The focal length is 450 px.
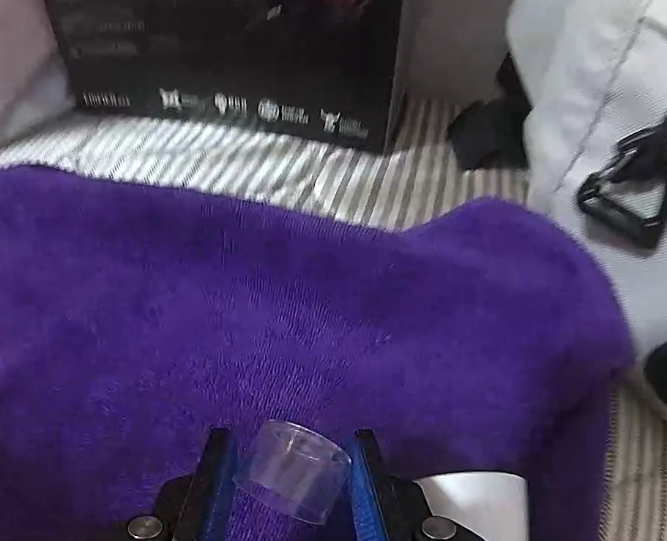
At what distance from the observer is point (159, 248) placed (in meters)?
0.170

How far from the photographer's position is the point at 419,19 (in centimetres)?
25.1

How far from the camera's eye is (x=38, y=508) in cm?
11.5

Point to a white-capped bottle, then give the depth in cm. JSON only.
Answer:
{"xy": [484, 507], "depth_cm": 9.7}

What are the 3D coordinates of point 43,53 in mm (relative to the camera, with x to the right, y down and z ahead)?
(-186, -153, 230)

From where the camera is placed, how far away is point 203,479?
0.088m

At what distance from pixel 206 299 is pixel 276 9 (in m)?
0.140

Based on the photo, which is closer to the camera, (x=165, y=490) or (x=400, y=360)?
(x=165, y=490)

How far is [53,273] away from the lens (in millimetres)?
175

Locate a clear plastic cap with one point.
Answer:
(292, 472)

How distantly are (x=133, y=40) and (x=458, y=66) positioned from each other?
20.0 cm

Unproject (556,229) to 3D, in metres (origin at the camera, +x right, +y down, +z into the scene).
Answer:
(0.079, -0.017, 0.147)

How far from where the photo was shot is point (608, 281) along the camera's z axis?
0.436ft

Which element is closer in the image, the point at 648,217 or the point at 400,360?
the point at 648,217

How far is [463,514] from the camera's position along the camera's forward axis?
0.317ft

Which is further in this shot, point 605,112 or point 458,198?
point 458,198

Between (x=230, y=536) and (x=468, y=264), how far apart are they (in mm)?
117

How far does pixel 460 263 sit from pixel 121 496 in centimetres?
13.8

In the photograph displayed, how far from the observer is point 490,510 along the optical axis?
9.6 centimetres
